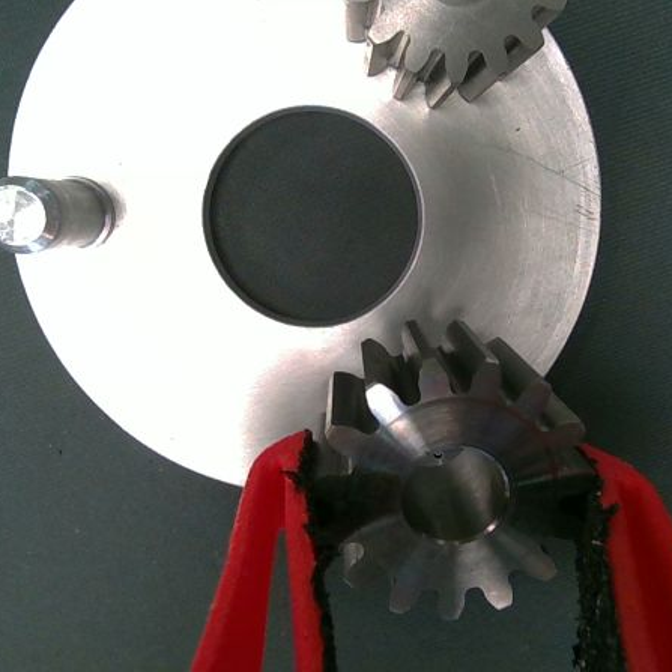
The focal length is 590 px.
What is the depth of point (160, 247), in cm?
13.0
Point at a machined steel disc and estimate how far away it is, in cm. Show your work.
Location: (164, 357)
Edge pixels: (118, 217), (597, 217)
Span in the image = 597 - 118 = 479 px
Real span ≈ 10.9 cm
Depth = focal length · real span / span in the image = 590 · 10.9 / 479 = 13.4 cm
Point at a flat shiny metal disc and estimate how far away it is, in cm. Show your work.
Location: (119, 342)
Edge pixels: (121, 217), (597, 217)
Span in the image = 597 - 121 = 476 px
Real span ≈ 10.8 cm
Depth = focal length · real span / span in the image = 590 · 10.8 / 476 = 13.4 cm
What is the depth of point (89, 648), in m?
0.15
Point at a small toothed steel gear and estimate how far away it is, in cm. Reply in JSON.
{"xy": [450, 477], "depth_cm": 8.6}
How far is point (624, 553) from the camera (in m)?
0.07
